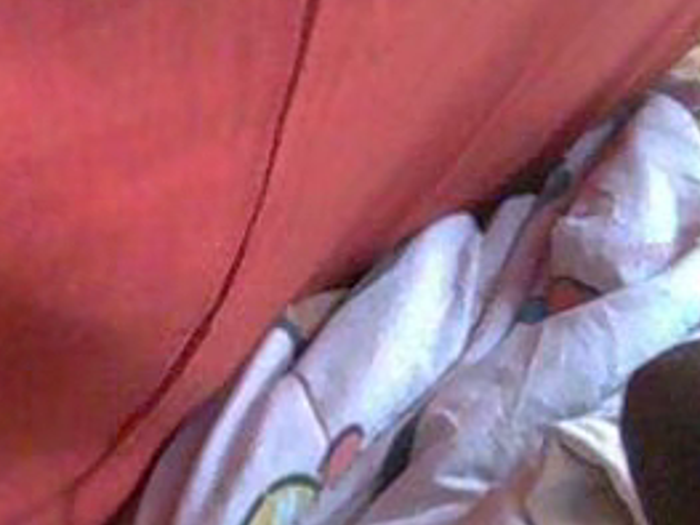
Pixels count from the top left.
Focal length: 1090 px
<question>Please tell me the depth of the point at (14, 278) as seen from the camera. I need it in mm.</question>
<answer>around 139 millimeters</answer>
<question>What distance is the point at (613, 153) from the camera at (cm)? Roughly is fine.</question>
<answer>around 61 centimeters</answer>
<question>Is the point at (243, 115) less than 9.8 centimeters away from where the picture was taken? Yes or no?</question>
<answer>no</answer>
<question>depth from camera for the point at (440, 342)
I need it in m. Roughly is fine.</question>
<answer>around 0.49 meters</answer>
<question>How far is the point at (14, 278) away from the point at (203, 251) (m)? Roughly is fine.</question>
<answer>around 0.05 meters</answer>
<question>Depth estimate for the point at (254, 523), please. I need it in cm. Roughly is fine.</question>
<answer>around 39 centimeters</answer>
